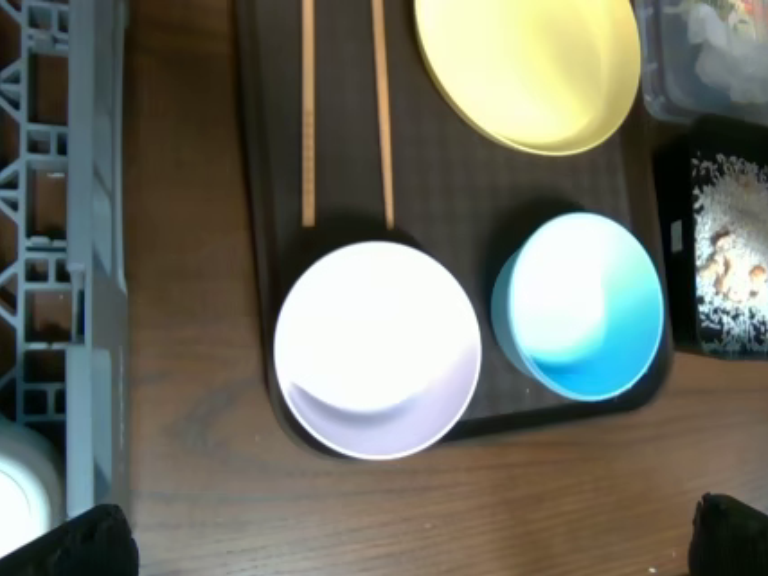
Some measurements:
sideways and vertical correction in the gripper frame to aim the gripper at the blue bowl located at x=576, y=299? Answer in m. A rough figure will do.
Right 0.12 m, then down 0.09 m.
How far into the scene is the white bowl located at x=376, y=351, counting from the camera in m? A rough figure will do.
Around 0.36 m.
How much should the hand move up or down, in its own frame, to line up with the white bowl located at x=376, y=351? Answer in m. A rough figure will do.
Down 0.10 m.
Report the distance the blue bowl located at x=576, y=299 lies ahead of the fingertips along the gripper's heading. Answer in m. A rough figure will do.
Around 0.31 m.
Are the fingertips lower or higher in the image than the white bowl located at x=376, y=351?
Lower.
